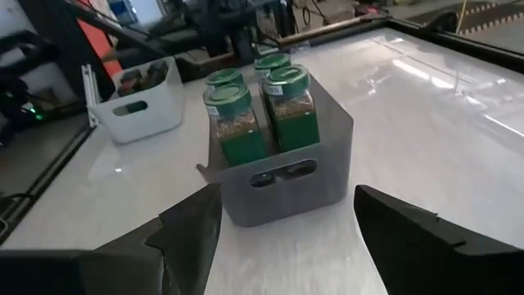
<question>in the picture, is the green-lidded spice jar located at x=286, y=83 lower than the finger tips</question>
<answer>no</answer>
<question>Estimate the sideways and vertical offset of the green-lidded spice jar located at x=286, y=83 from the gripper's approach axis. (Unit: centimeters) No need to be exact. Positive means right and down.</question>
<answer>[1, -3]</answer>
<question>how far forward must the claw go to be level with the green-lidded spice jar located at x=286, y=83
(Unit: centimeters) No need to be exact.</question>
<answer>16</answer>
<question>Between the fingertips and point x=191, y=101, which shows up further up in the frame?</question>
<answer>point x=191, y=101</answer>
